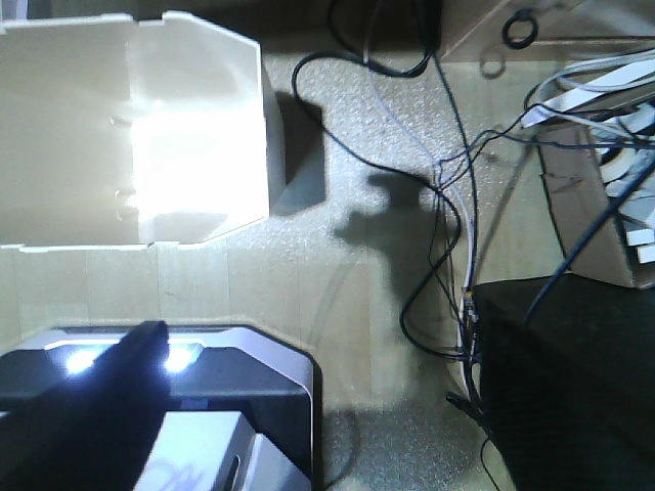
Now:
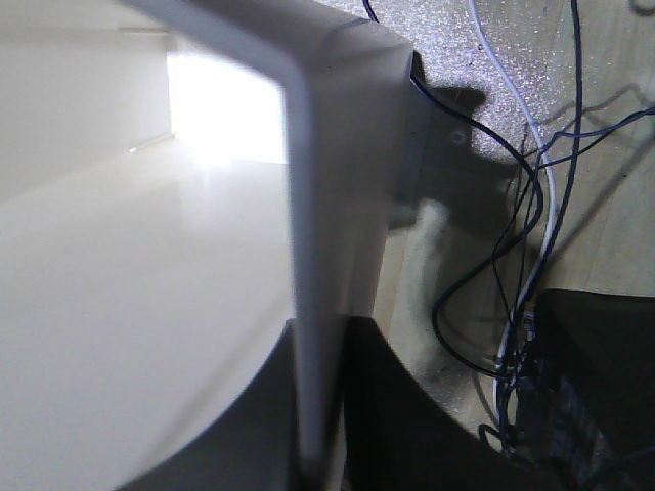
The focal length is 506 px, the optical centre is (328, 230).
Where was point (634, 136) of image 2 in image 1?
[510, 159]
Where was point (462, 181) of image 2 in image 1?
[398, 215]
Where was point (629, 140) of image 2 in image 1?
[508, 163]
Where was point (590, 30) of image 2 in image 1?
[459, 94]
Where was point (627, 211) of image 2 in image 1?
[521, 213]
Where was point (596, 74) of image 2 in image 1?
[471, 122]
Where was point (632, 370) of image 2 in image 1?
[544, 319]
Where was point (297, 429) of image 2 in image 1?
on the gripper
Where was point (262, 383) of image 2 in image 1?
on the gripper
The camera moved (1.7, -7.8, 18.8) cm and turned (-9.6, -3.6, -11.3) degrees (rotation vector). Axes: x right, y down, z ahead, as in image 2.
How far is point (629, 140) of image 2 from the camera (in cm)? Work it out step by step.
Same point in image 1: (508, 163)
Lens distortion: small
With the camera's turn undone = (508, 163) rotated by (9.6, 3.6, 11.3) degrees = (570, 114)
Parallax in x = 570 - 629 = -59 px
Pixels from centre = 570 - 328 = 242 px
Depth = (focal length * move right - pixels from centre * move ahead) / parallax = (506 * 1.7 - 242 * 18.8) / (-59) = (860.2 - 4549.6) / (-59) = -3689.4 / (-59) = 62.5 cm
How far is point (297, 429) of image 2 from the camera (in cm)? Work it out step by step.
Same point in image 1: it moves with the camera, so can't triangulate
Depth ~ 8.7 cm
